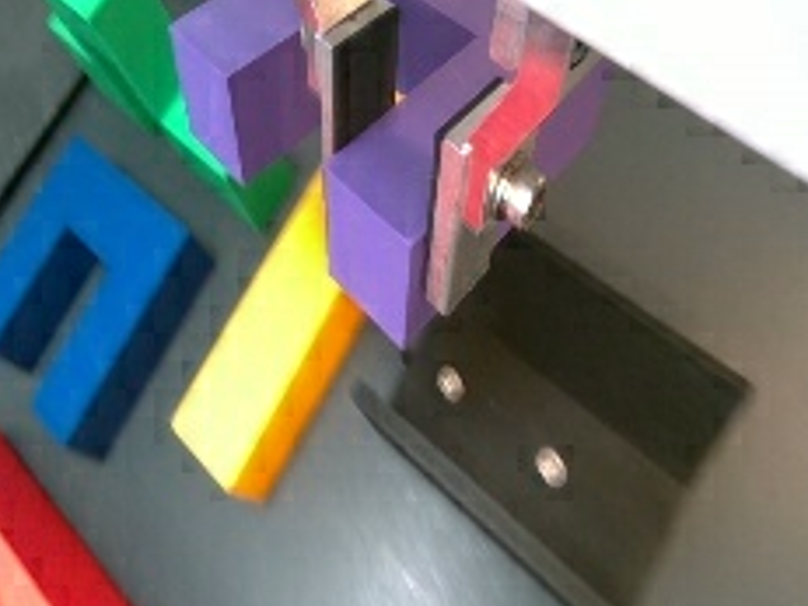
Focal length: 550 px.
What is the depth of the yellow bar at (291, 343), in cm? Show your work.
Real size ≈ 5.2 cm
Edges: (237, 312), (336, 370)
Apparent size = √((336 - 237)² + (370 - 312)²) = 115 px
Distance = focal length · real size / apparent size = 550 · 5.2 / 115 = 24.9 cm
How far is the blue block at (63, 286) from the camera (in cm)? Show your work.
Real size ≈ 10.2 cm
Edges: (6, 250), (163, 349)
Apparent size = √((163 - 6)² + (349 - 250)²) = 186 px
Distance = focal length · real size / apparent size = 550 · 10.2 / 186 = 30.2 cm
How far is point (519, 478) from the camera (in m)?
0.23
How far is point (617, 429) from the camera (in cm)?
22.9
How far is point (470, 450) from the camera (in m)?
0.24
